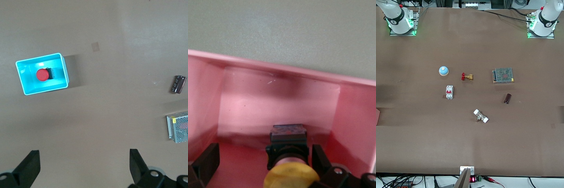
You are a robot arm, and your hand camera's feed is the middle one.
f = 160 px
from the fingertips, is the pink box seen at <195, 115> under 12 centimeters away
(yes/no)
Yes
